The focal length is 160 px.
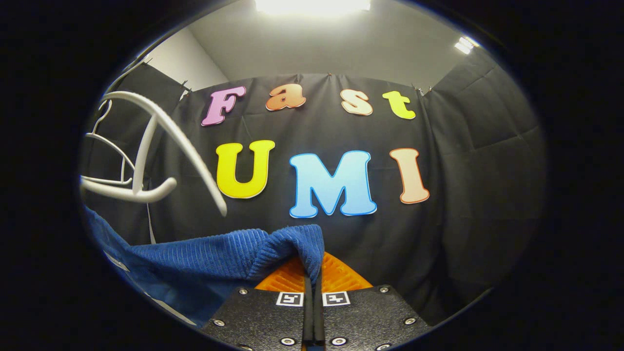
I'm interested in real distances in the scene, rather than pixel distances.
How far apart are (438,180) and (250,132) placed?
39.45 inches

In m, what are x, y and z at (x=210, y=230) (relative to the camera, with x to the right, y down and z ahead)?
(-0.463, 0.263, 0.559)

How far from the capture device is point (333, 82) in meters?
0.791

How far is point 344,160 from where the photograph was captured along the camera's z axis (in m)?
0.645

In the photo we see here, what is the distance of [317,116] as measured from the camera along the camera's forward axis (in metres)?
0.710

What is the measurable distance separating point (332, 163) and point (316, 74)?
0.742 m

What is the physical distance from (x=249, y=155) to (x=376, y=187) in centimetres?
57.8

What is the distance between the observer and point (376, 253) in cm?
54.9

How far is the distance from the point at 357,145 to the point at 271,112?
0.472 m

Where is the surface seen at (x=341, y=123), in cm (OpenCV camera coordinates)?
(13.6, -30.2, 69.6)

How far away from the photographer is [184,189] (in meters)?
0.593

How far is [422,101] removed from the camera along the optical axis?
0.763 meters

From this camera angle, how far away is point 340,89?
0.769 metres

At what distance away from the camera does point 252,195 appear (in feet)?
2.012

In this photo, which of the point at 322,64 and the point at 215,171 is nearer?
the point at 215,171

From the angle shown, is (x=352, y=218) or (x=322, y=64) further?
(x=322, y=64)

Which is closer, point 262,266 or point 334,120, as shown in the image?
point 262,266
